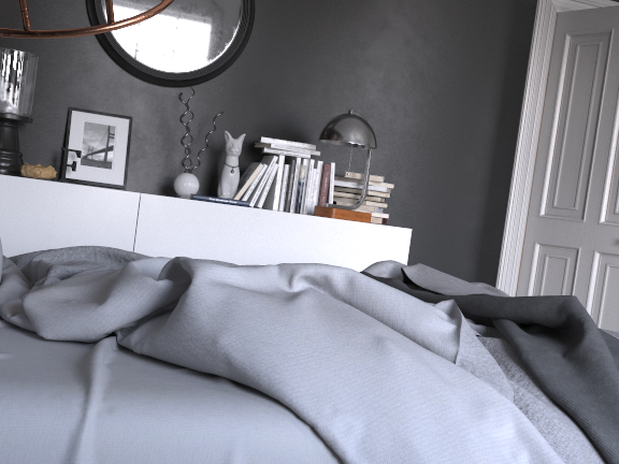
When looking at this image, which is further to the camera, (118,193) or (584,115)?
(584,115)

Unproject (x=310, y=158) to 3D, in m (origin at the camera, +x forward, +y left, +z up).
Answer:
(5.30, 0.00, 0.41)

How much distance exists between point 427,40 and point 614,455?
440cm

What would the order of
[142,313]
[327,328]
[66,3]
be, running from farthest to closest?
[66,3]
[142,313]
[327,328]

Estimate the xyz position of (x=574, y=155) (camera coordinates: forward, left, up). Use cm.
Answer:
(589, -165, 48)

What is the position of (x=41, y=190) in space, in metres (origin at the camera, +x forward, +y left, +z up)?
(4.59, 1.27, 0.19)

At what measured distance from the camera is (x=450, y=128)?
5.94 m

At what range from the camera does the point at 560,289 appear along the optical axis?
5.88 metres

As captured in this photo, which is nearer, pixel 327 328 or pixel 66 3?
pixel 327 328

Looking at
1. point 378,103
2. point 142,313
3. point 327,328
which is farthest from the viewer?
point 378,103

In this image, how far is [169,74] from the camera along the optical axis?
5.35 metres

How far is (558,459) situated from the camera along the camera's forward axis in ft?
5.64

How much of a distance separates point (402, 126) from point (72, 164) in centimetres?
199

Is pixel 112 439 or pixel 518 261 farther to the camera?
pixel 518 261

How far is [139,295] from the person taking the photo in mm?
1994

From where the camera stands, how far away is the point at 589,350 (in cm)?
196

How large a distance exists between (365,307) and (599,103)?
13.7 feet

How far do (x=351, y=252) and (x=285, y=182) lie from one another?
1.84 ft

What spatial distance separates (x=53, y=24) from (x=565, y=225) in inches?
126

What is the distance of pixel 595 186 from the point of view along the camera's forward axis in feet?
18.7

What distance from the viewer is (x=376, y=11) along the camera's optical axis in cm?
574

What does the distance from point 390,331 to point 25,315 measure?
809 millimetres

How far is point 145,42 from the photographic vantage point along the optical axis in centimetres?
531
